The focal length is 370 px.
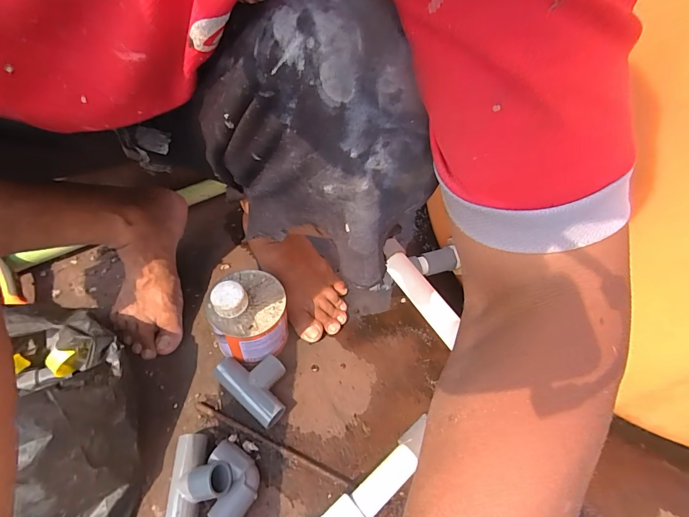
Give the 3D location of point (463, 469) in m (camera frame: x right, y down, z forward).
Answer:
(0.058, 0.103, 0.180)

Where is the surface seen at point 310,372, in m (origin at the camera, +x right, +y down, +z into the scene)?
(-0.047, 0.159, 0.514)

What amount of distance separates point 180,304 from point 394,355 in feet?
1.046

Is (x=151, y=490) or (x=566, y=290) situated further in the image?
(x=151, y=490)

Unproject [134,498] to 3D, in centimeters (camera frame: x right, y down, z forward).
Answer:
(-23.2, 26.4, 40.6)

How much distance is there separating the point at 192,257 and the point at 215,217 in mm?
89

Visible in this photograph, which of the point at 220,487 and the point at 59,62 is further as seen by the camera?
the point at 220,487

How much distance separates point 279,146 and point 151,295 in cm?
40.0

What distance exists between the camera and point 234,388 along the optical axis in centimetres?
46.8

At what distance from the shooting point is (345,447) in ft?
1.507

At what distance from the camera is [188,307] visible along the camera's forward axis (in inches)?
21.85

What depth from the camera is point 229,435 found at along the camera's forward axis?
45.5cm

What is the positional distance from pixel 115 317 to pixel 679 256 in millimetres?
672

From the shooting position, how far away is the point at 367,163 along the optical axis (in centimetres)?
17.5

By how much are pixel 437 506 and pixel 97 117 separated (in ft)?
0.985

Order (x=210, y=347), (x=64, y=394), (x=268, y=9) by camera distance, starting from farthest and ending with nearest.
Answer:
(x=210, y=347), (x=64, y=394), (x=268, y=9)

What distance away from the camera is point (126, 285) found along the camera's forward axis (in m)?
0.530

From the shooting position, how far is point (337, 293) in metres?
0.571

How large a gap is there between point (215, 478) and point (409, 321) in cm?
33.1

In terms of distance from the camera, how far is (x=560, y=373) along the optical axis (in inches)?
6.81

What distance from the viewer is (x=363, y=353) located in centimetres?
53.8

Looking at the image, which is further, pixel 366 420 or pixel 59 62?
pixel 366 420

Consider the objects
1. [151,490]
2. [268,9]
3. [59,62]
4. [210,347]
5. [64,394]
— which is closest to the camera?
[268,9]
